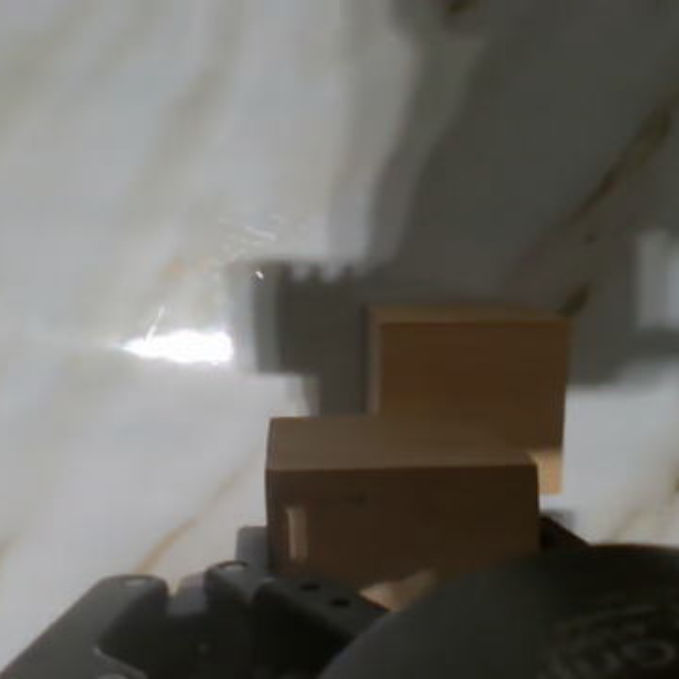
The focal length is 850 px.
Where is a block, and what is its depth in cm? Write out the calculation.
Pixel: (404, 493)
Endpoints: (268, 509), (538, 509)
Size in the image = 538 - 268 = 270 px
True size ≈ 5.0 cm
Distance from the camera = focal length · true size / size in the image = 850 · 5.0 / 270 = 15.7 cm
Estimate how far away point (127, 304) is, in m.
0.336
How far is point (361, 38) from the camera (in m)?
0.316
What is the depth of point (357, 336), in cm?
33.4
